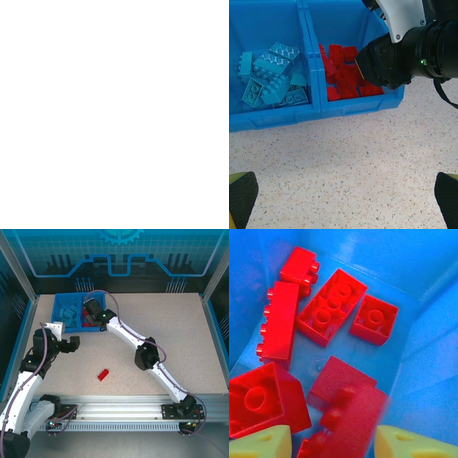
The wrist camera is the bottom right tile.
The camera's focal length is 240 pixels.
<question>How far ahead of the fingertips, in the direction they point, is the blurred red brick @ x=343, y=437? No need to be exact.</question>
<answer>about 3 centimeters</answer>
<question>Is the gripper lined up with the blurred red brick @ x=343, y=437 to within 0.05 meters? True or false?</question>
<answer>true</answer>
